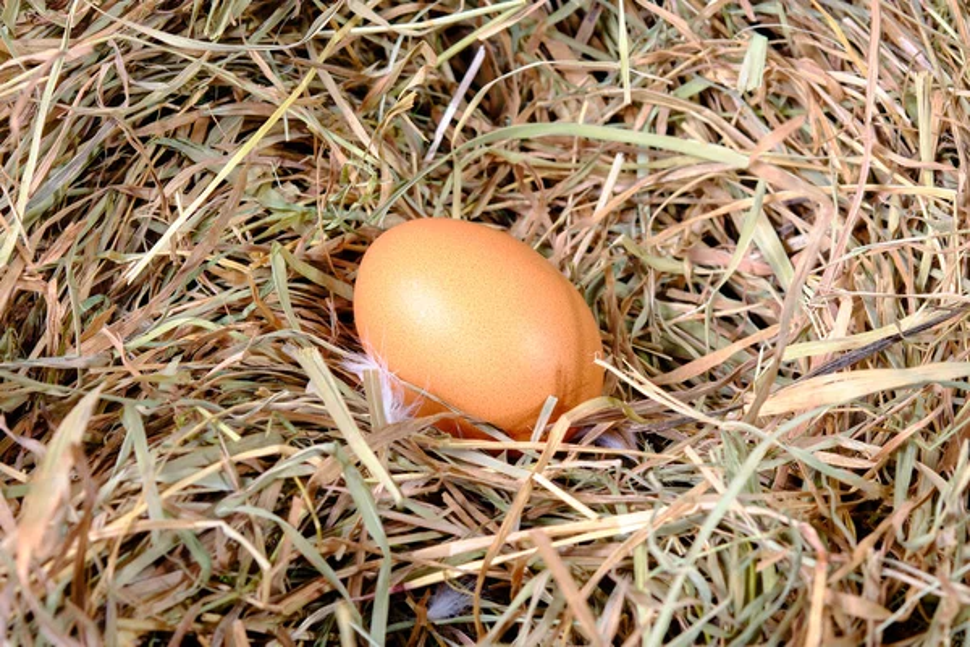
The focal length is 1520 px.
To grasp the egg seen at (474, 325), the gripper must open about 40 millimeters.
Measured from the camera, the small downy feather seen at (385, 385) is 303 millimeters away.
